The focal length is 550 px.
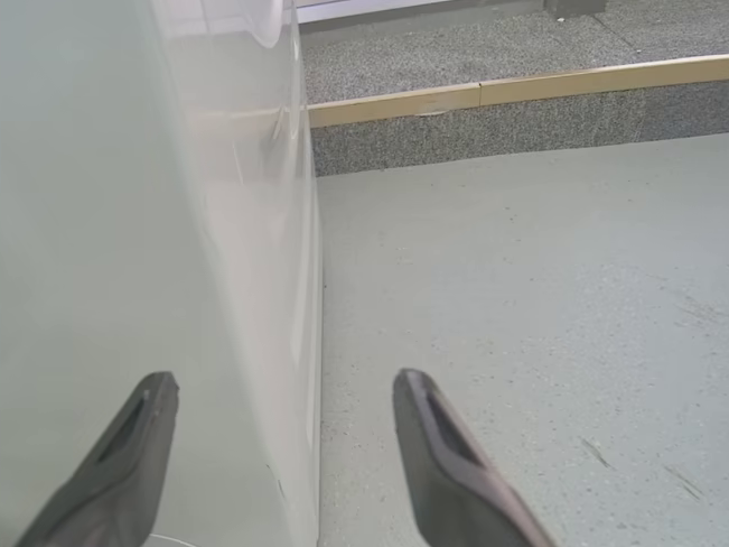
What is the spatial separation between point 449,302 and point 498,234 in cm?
15.2

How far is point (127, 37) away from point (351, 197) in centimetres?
71.5

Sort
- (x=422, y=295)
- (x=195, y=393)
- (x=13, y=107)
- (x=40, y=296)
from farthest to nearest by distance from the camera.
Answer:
(x=422, y=295)
(x=195, y=393)
(x=40, y=296)
(x=13, y=107)

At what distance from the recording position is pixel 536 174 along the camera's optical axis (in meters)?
0.873

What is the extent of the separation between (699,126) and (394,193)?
18.44 inches

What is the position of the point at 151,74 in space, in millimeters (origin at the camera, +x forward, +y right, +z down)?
(137, -54, -51)

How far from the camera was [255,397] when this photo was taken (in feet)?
0.743

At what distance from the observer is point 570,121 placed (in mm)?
881

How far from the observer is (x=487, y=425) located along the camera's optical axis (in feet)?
1.735

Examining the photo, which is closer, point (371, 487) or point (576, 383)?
point (371, 487)

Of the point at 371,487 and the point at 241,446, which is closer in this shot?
the point at 241,446

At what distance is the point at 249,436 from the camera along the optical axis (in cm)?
24.1

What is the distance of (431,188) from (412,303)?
252 millimetres

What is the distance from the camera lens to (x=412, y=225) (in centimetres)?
78.3

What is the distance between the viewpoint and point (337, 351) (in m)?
0.599

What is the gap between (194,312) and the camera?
189 mm

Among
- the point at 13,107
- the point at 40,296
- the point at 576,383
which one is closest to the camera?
the point at 13,107

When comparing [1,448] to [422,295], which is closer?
[1,448]

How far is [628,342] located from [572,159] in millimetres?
379

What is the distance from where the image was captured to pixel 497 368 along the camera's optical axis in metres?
0.585

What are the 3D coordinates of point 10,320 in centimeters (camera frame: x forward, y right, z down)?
(18.7, -13.1, 1.7)

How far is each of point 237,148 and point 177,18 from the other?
0.231 ft

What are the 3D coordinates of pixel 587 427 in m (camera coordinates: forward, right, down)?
(0.528, 0.202, 0.142)
